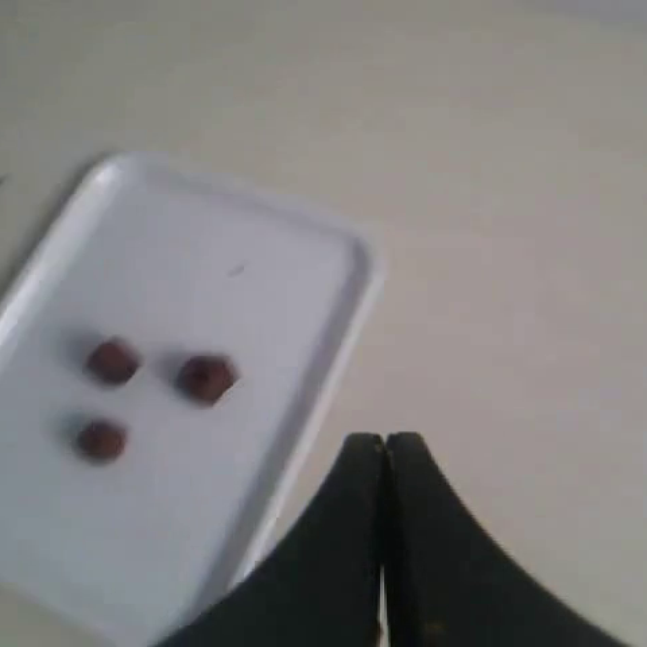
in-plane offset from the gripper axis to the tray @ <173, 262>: left by 12.2 centimetres and down by 4.9 centimetres
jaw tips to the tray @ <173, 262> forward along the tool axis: 28.3 centimetres
